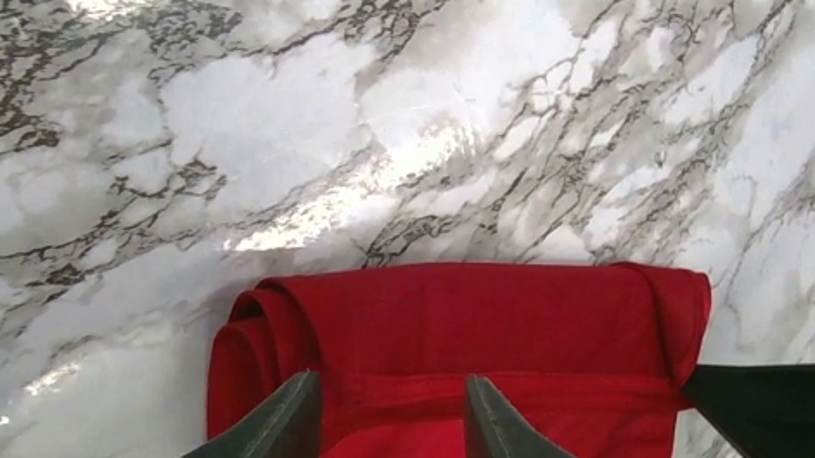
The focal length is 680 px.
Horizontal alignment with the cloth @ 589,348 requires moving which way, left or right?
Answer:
right
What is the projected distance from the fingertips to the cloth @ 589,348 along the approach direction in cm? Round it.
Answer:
8 cm
